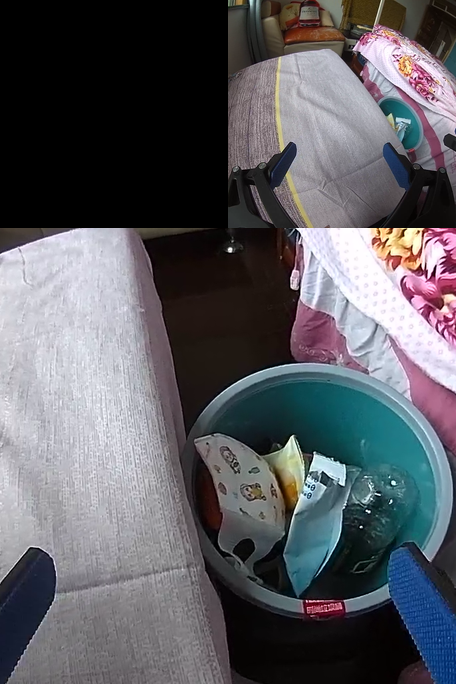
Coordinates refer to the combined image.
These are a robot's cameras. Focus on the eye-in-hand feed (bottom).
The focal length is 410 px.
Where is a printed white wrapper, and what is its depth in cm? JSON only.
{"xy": [239, 483], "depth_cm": 33.8}
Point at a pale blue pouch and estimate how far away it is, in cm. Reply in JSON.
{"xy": [312, 533], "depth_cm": 33.9}
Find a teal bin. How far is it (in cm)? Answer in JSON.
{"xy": [369, 406], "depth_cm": 39.2}
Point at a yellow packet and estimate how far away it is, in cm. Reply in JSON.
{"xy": [289, 467], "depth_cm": 38.0}
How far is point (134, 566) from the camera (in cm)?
23.7
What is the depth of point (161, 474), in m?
0.273
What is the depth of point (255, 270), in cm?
126.1
